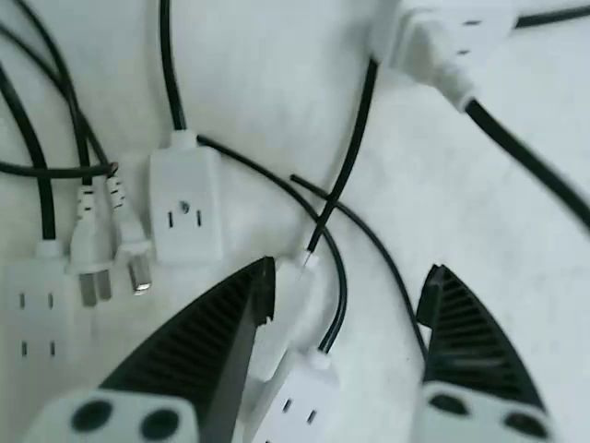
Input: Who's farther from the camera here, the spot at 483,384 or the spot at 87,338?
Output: The spot at 87,338 is further.
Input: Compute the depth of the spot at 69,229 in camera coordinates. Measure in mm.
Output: 203 millimeters, roughly.
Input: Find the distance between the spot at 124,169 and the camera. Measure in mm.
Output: Approximately 198 millimeters.
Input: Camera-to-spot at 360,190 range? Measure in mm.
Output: Around 191 millimeters.
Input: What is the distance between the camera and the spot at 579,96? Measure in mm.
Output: 185 millimeters from the camera.
